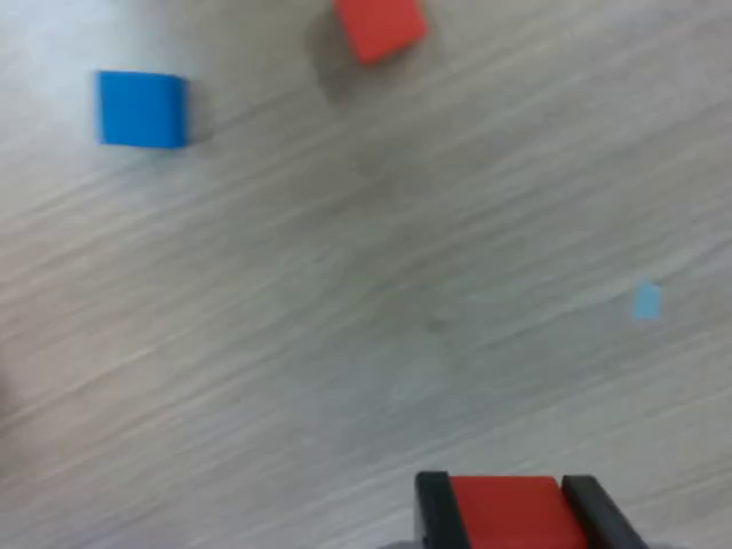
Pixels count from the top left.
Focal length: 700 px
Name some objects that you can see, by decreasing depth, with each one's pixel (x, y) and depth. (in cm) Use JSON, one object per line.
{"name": "light blue tape piece", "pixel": [646, 305], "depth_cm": 29.3}
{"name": "blue cube", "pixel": [146, 110], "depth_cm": 24.3}

